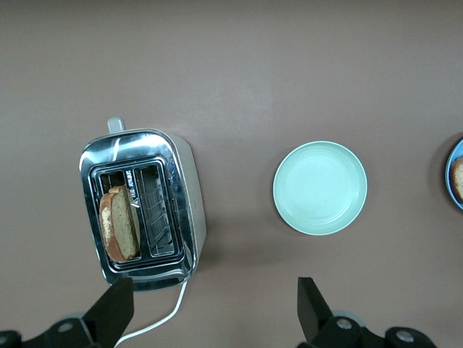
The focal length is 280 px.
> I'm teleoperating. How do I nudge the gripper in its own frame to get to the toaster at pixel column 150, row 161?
0.114 meters left / 0.063 meters up / 0.258 meters forward.
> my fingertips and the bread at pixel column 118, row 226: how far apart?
Roughly 0.271 meters.
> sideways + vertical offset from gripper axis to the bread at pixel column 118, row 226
0.151 meters left / 0.026 meters down.
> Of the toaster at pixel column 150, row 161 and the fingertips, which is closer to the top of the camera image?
The toaster at pixel column 150, row 161.
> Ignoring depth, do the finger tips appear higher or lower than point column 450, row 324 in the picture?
Higher.
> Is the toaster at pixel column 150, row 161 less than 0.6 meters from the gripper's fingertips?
Yes.
